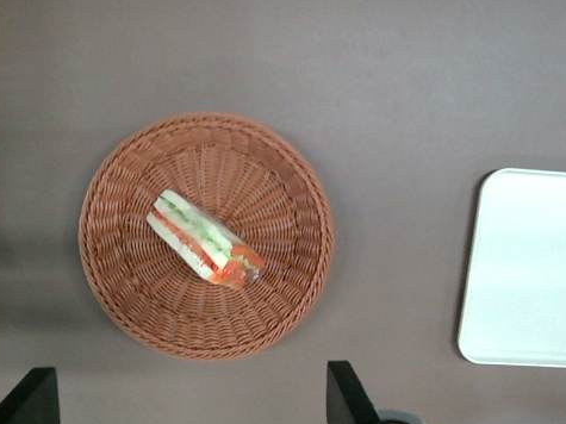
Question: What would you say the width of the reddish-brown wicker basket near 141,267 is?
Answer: ~29.2 cm

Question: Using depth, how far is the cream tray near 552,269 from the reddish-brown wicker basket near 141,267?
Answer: ~54.0 cm

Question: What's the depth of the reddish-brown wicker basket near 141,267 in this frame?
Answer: ~57.9 cm

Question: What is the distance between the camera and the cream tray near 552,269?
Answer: ~61.2 cm

